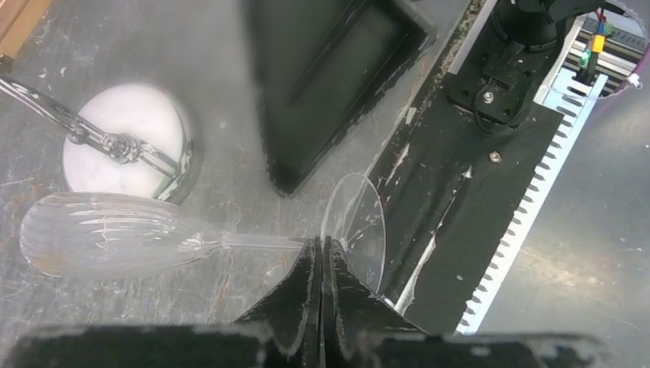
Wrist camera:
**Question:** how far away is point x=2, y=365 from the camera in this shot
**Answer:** 16.5 in

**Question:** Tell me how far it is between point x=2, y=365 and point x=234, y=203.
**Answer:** 11.2 in

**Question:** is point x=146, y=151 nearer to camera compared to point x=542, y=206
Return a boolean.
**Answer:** False

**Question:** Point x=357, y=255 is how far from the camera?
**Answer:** 14.9 in

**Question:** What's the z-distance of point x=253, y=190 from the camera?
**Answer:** 16.2 in

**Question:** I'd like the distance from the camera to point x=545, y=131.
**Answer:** 14.8 in

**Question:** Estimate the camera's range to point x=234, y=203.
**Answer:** 16.2 in

